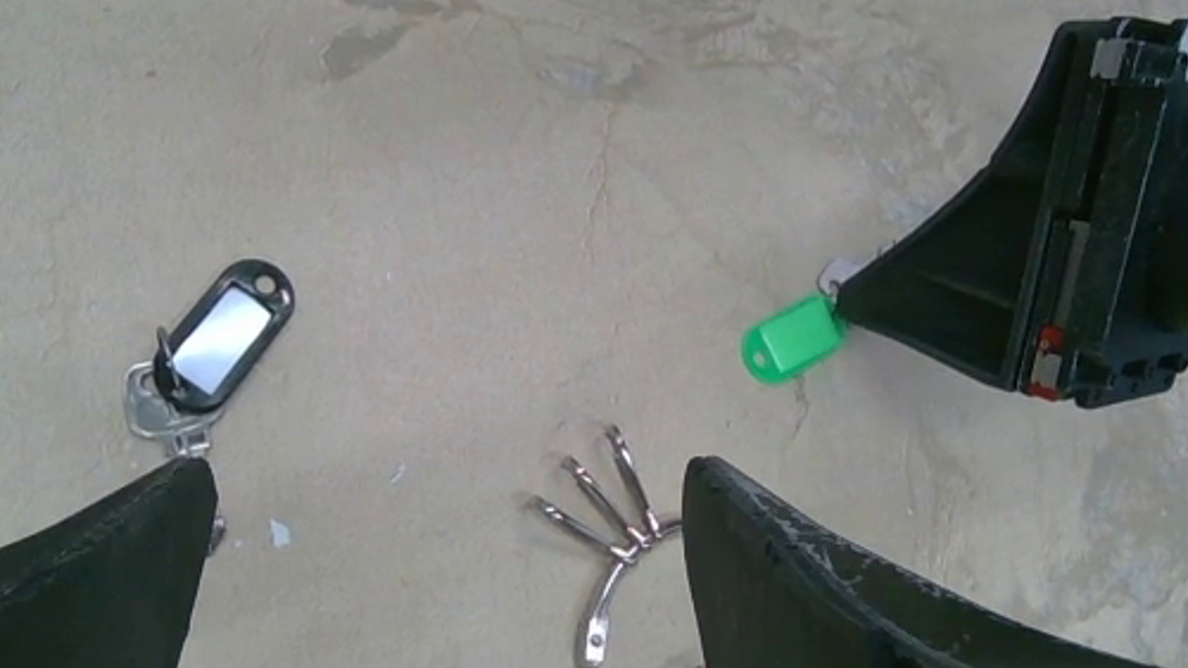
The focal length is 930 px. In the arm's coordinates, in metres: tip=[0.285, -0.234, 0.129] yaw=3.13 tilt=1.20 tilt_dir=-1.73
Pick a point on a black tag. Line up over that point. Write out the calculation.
Black tag: at (224, 334)
Spot straight below the gripper: (308, 550)
Error right in the picture ≈ -0.028 m
Error up in the picture ≈ 0.056 m
Picture right, in the arm's axes = (cos(yaw), sin(yaw)) = (cos(3.13), sin(3.13)) = (-1.000, 0.012)
Picture up, in the arm's axes = (-sin(yaw), cos(yaw)) = (-0.012, -1.000)
Move = error right * picture right + error up * picture up = -0.028 * (-1.000, 0.012) + 0.056 * (-0.012, -1.000) = (0.027, -0.056) m
New position = tip + move = (0.285, -0.234) + (0.027, -0.056) = (0.312, -0.290) m
Length of the move = sqrt(0.027^2 + (-0.056)^2) = 0.062 m
Lined up to begin with (within 0.02 m)? 0.062 >= 0.02, so no
